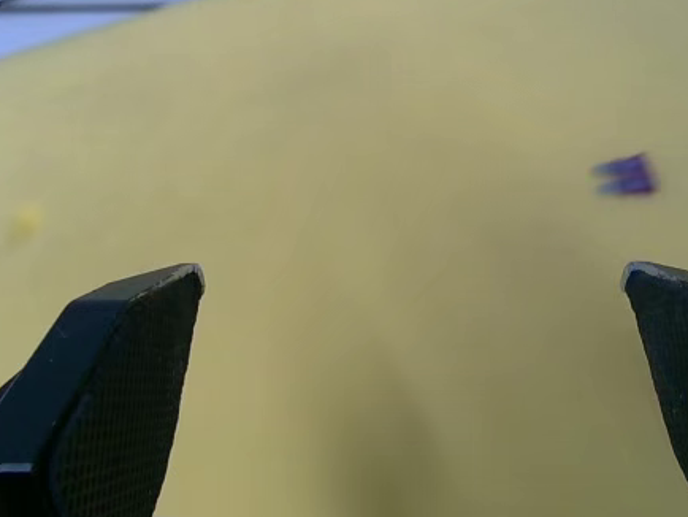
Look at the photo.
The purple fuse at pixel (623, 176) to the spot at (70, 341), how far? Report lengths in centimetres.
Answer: About 21.2 centimetres
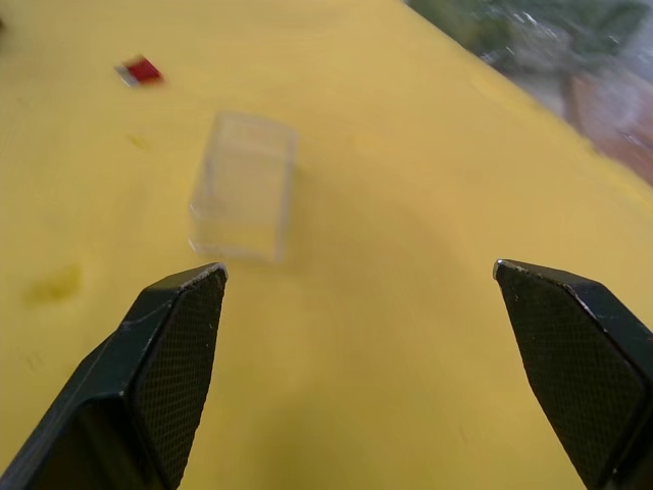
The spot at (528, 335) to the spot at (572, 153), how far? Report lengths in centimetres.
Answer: About 24.5 centimetres
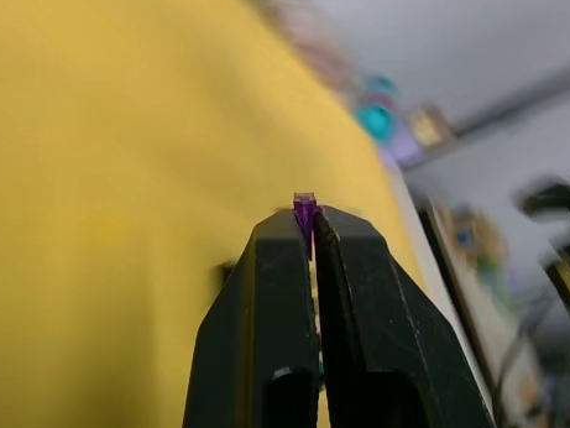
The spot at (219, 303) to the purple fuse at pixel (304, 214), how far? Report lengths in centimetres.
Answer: About 2.9 centimetres
